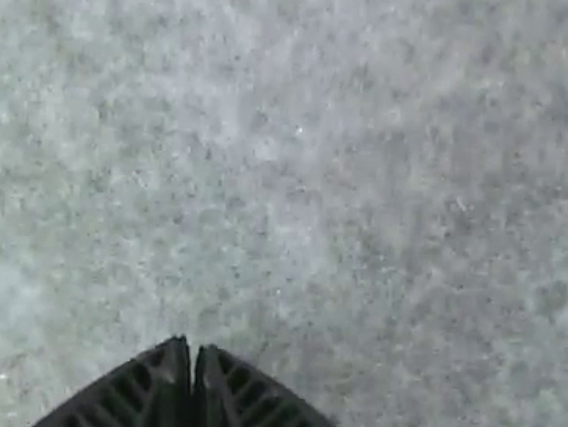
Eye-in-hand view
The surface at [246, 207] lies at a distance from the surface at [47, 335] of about 4.5 cm.
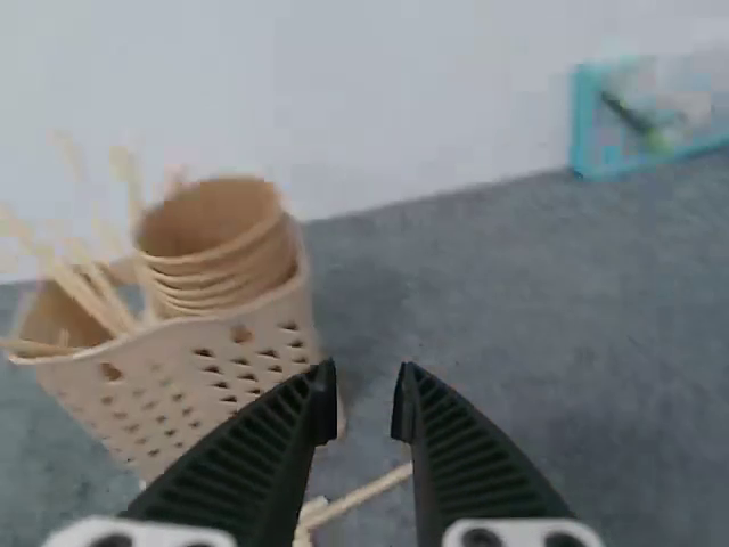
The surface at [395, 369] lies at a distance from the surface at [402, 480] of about 8.0 cm.
